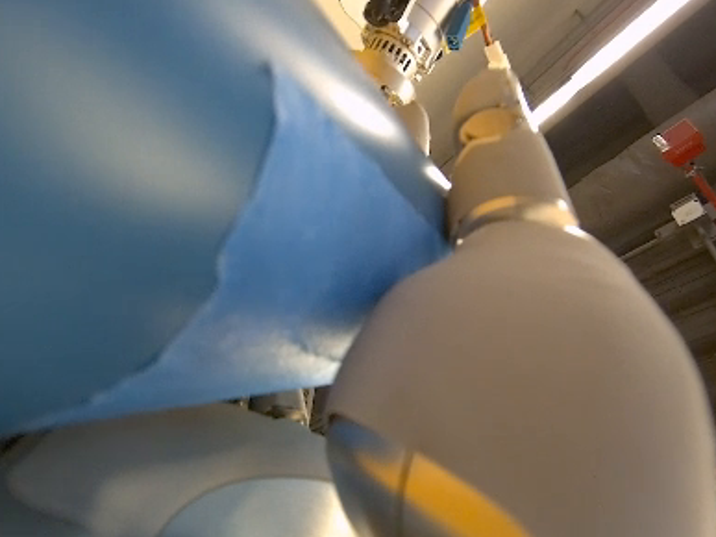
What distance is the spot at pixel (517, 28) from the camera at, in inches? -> 148.2
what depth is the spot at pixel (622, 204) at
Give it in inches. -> 103.7
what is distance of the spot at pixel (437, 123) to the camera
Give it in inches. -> 173.2
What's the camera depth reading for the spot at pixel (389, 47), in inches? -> 12.7
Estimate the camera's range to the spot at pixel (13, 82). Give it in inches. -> 1.6
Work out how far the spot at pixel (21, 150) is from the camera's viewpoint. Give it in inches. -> 1.6
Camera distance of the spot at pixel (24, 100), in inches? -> 1.6
